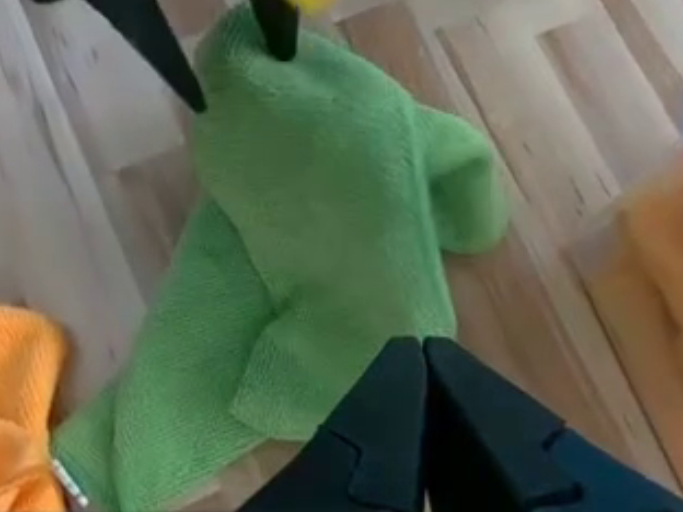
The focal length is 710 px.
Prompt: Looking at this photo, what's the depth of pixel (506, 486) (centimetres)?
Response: 6.4 cm

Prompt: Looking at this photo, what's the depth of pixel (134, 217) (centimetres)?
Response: 31.5 cm

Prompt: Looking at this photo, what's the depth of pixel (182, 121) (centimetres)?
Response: 32.7 cm

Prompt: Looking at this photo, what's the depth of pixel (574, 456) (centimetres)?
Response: 6.8 cm

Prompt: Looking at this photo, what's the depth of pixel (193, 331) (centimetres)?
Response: 28.9 cm

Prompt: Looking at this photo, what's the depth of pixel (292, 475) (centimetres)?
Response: 6.5 cm

